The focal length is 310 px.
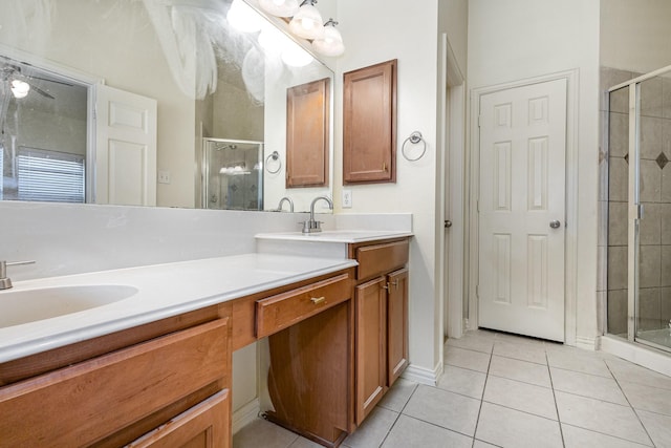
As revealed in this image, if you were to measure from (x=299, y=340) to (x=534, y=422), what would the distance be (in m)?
1.17

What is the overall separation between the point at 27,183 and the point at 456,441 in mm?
1794

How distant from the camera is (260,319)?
0.83 metres

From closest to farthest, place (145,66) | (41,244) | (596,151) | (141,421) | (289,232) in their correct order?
(141,421) < (41,244) < (145,66) < (289,232) < (596,151)

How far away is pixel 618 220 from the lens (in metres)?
2.27

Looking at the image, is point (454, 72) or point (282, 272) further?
point (454, 72)

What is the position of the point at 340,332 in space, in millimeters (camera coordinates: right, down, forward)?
(20, 450, 1280)

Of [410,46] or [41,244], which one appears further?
[410,46]

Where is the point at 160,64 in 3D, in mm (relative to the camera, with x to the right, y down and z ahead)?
(-650, -594, 1144)

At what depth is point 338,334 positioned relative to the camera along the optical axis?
4.21 ft

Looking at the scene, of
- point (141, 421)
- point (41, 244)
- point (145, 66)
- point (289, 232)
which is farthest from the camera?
point (289, 232)

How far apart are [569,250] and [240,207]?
242 cm

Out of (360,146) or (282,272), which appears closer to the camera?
(282,272)

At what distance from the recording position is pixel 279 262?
123 cm

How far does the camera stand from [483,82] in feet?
8.70

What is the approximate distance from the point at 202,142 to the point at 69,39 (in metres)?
0.49

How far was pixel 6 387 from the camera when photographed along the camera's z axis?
0.42 metres

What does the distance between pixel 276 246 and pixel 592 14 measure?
9.39ft

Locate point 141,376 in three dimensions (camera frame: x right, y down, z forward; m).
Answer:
(-0.35, 0.28, 0.56)

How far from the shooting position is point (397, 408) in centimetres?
157

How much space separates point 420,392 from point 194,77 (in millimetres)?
1923

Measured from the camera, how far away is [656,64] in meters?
2.41

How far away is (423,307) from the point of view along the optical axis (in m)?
1.84
